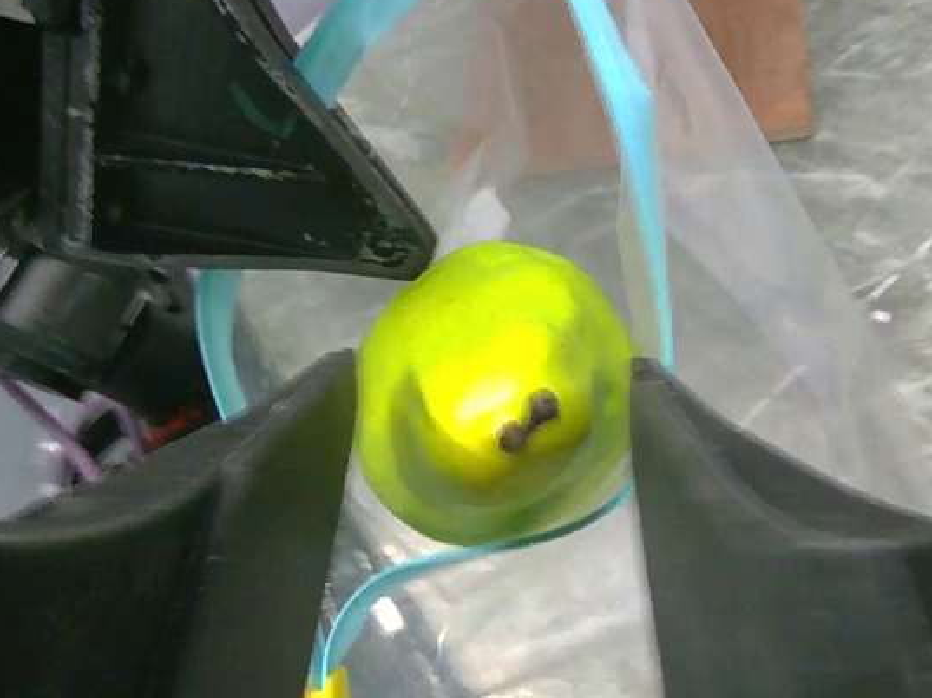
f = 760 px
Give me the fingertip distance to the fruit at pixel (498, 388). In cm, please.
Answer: Around 0.5 centimeters
